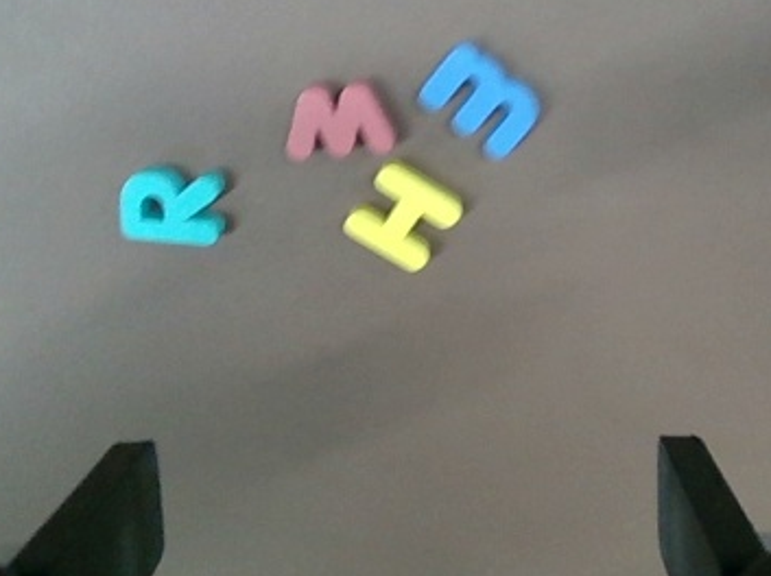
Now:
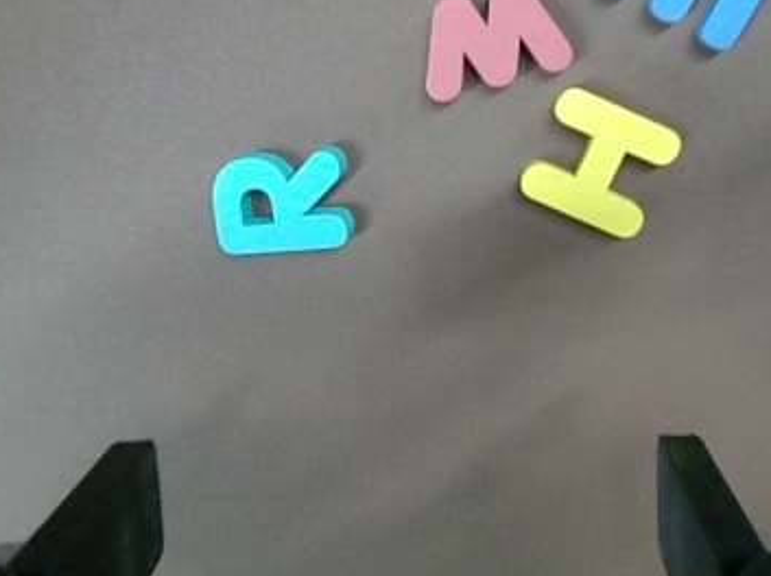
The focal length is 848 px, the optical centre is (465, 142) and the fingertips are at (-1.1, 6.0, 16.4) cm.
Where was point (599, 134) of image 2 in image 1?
[405, 197]
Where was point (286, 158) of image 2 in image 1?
[178, 174]
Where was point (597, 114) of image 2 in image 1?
[406, 183]
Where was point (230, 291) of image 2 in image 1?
[123, 265]
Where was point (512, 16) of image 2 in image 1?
[355, 109]
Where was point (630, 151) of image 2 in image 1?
[424, 213]
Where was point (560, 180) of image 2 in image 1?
[372, 225]
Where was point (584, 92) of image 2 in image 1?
[398, 167]
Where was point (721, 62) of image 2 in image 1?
[496, 166]
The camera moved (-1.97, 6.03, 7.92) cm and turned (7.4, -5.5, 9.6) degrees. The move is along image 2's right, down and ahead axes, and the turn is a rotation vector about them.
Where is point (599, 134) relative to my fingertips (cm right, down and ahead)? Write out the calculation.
Match in image 1: (405, 197)
Lens distortion: small
With the camera's turn undone = (405, 197) rotated by (-7.4, 5.5, -9.6) degrees = (505, 311)
Parallax in y = 311 - 134 = 177 px
Pixels from centre = 311 - 142 = 169 px
Depth = (focal length · move down - pixels from centre · move ahead) / parallax = (848 · 6.03 - 169 · 7.92) / 177 = (5113.44 - 1338.48) / 177 = 3774.96 / 177 = 21.3 cm
Right of the camera = (x - centre x) · depth / focal length = (599 - 465) · 21.3 / 848 = 3.4 cm
Down from the camera = (y - centre y) · depth / focal length = (134 - 142) · 21.3 / 848 = -0.2 cm
From the fingertips = (right, down, depth) - fingertips = (3.4, -0.2, 21.3) - (-1.1, 6.0, 16.4) = (4.5, -6.2, 4.9) cm
Between the fingers? no
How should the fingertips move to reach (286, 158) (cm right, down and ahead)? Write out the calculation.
Match in image 1: (178, 174)
Lens distortion: small
With the camera's turn undone = (178, 174) rotated by (-7.4, 5.5, -9.6) degrees = (280, 323)
Parallax in y = 323 - 158 = 165 px
Pixels from centre = 323 - 142 = 181 px
Depth = (focal length · move down - pixels from centre · move ahead) / parallax = (848 · 6.03 - 181 · 7.92) / 165 = (5113.44 - 1433.52) / 165 = 3679.92 / 165 = 22.3 cm
Right of the camera = (x - centre x) · depth / focal length = (286 - 465) · 22.3 / 848 = -4.7 cm
Down from the camera = (y - centre y) · depth / focal length = (158 - 142) · 22.3 / 848 = 0.4 cm
From the fingertips = (right, down, depth) - fingertips = (-4.7, 0.4, 22.3) - (-1.1, 6.0, 16.4) = (-3.6, -5.6, 5.9) cm
Between the fingers? no
